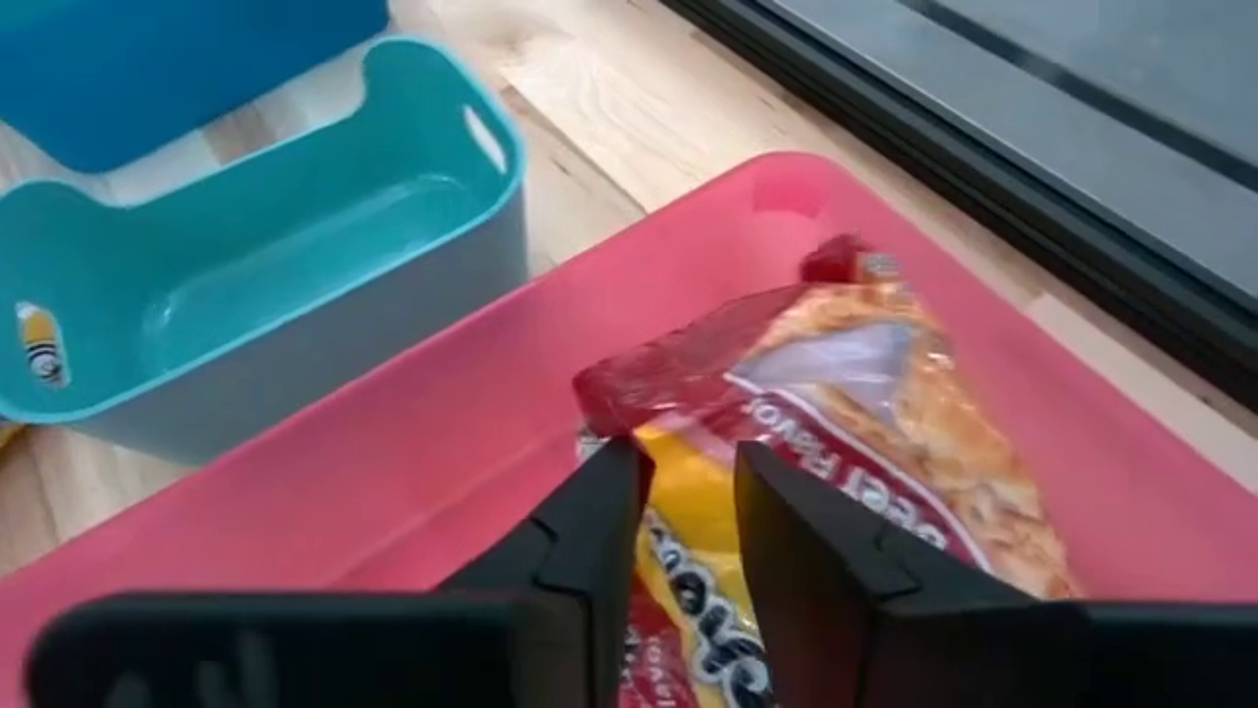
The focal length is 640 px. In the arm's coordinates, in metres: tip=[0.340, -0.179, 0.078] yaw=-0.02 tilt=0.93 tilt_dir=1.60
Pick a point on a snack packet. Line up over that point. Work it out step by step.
Snack packet: at (885, 443)
Where the gripper would land: (691, 474)
Error right in the image ≈ 0.037 m
Error up in the image ≈ 0.008 m
Image right, in the arm's axes = (cos(yaw), sin(yaw)) = (cos(-0.02), sin(-0.02)) = (1.000, -0.020)
Image up, in the arm's axes = (-sin(yaw), cos(yaw)) = (0.020, 1.000)
Move = error right * image right + error up * image up = 0.037 * (1.000, -0.020) + 0.008 * (0.020, 1.000) = (0.037, 0.007) m
New position = tip + move = (0.340, -0.179) + (0.037, 0.007) = (0.377, -0.172) m
Distance to move = sqrt(0.037^2 + 0.007^2) = 0.038 m
Lined up to begin with (within 0.02 m)? 0.038 >= 0.02, so no
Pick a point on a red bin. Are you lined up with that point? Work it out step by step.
Red bin: at (376, 494)
Where the gripper would land: (691, 474)
Error right in the image ≈ -0.087 m
Error up in the image ≈ 0.022 m, ignoring height (the point only appears below the landing spot because of the viewpoint)
Image right, in the arm's axes = (cos(yaw), sin(yaw)) = (cos(-0.02), sin(-0.02)) = (1.000, -0.020)
Image up, in the arm's axes = (-sin(yaw), cos(yaw)) = (0.020, 1.000)
Move = error right * image right + error up * image up = -0.087 * (1.000, -0.020) + 0.022 * (0.020, 1.000) = (-0.087, 0.024) m
New position = tip + move = (0.340, -0.179) + (-0.087, 0.024) = (0.253, -0.155) m
Distance to move = sqrt((-0.087)^2 + 0.024^2) = 0.090 m
Lined up (within 0.02 m)? 0.090 >= 0.02, so no
